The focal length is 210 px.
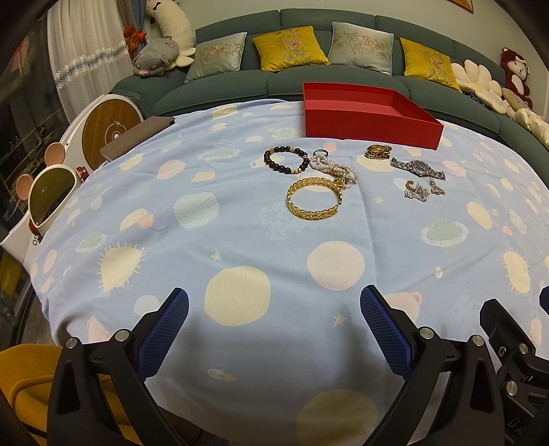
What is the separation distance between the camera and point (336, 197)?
0.214 meters

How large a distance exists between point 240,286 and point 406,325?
12.0cm

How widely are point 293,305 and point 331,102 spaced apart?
0.475 m

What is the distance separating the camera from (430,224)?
17.5cm

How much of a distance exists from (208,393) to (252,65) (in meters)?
1.579

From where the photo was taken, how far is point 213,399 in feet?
0.335

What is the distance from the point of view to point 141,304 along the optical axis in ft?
0.494

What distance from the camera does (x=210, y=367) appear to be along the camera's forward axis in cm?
11.7

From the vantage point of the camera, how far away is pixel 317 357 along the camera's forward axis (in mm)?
118

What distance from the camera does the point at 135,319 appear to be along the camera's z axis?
0.141m

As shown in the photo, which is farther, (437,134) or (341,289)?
(437,134)

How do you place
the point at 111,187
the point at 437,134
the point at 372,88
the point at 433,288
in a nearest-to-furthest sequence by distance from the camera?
the point at 433,288
the point at 437,134
the point at 111,187
the point at 372,88

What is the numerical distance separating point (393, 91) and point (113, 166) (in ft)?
2.264

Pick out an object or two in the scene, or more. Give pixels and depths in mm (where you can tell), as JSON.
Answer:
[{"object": "empty red box", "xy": [369, 124], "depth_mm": 270}, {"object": "dark bead bracelet", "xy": [285, 160]}, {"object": "gold bangle", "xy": [314, 202]}, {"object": "yellow chair", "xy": [30, 374]}, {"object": "silver watch", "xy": [417, 167], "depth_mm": 229}, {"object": "pearl strand", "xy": [334, 167]}]

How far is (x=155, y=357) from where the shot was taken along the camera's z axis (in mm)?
66

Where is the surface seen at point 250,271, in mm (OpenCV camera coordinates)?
(-20, 33, 167)

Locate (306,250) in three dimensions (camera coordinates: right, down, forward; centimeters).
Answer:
(2.6, 1.7, 17.4)

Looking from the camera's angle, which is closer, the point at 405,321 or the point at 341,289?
the point at 405,321
